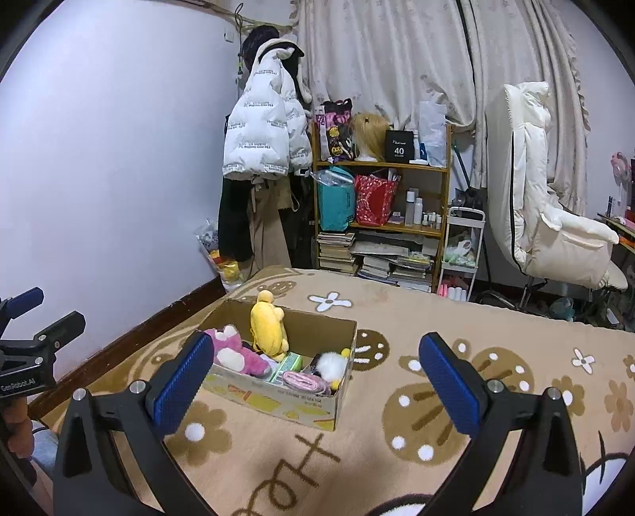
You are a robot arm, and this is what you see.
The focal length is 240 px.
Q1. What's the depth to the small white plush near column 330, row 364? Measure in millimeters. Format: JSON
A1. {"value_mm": 340}

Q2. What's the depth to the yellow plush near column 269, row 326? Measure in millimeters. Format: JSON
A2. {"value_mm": 354}

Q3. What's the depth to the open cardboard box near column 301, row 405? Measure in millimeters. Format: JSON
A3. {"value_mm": 277}

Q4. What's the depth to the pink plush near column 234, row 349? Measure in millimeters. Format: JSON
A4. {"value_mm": 334}

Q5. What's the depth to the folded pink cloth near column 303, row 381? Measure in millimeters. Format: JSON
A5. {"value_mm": 250}

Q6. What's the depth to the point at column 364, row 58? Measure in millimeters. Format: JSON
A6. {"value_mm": 1009}

